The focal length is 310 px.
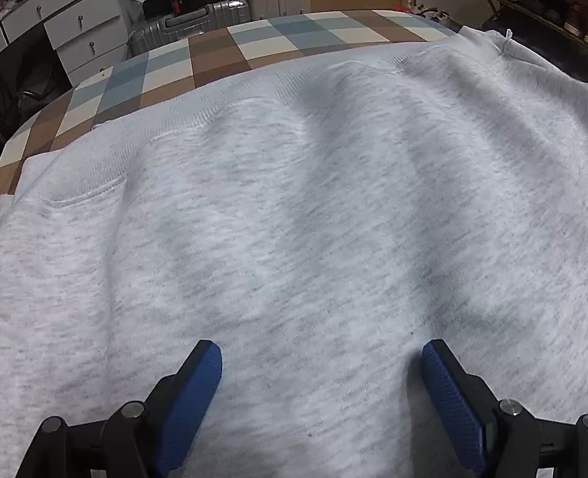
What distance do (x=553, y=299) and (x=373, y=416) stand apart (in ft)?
0.289

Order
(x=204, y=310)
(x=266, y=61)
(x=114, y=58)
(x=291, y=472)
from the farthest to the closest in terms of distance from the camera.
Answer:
(x=114, y=58) → (x=266, y=61) → (x=204, y=310) → (x=291, y=472)

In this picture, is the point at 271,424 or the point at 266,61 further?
the point at 266,61

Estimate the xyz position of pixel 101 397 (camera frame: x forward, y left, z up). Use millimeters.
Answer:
(102, 83, -63)

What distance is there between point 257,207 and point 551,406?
0.150m

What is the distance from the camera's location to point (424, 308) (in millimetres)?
107

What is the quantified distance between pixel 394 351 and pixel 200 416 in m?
0.069

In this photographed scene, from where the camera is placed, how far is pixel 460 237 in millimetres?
113

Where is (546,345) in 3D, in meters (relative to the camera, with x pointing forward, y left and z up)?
(0.086, -0.095, -0.038)

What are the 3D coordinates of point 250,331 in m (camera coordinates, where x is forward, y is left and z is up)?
(0.109, 0.016, -0.033)

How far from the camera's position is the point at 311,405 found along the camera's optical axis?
0.303 ft

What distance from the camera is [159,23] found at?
0.819m

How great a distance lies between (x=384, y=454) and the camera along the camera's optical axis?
8.1cm

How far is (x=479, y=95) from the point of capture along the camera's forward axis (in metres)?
0.161

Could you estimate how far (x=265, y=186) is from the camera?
14.8 cm

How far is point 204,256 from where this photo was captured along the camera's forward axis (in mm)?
125

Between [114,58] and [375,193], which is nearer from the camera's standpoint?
[375,193]

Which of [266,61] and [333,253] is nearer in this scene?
[333,253]

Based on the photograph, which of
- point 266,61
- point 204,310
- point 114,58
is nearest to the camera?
point 204,310

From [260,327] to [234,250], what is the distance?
0.034 meters

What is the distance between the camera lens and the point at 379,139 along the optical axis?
0.145 metres

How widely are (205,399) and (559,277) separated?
14.8 cm

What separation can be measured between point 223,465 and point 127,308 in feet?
0.241
